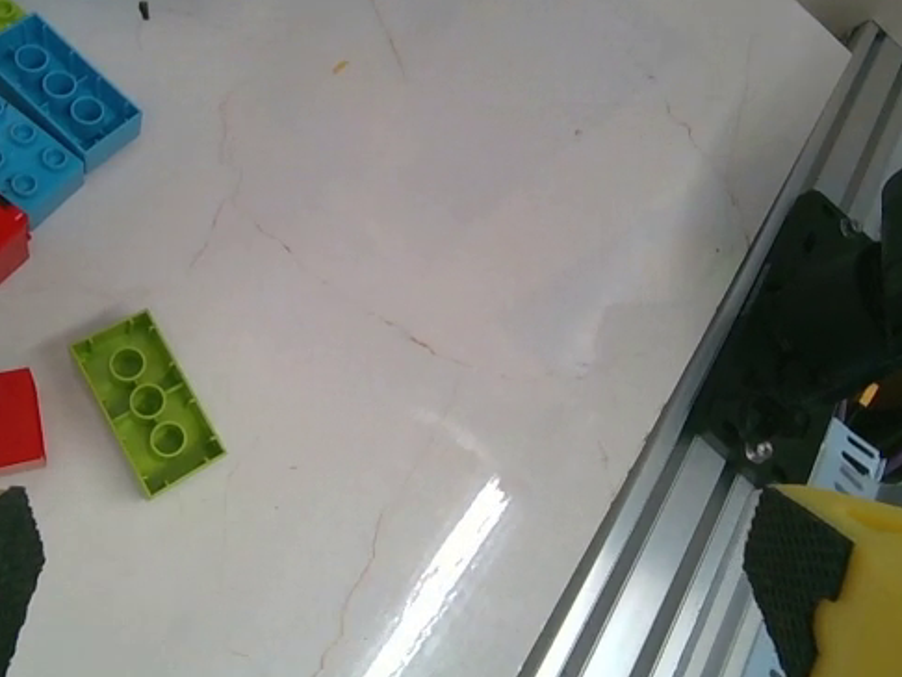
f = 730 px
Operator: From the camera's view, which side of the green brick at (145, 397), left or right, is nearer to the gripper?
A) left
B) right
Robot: B)
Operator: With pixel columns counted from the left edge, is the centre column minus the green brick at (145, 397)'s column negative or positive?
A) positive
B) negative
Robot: A)
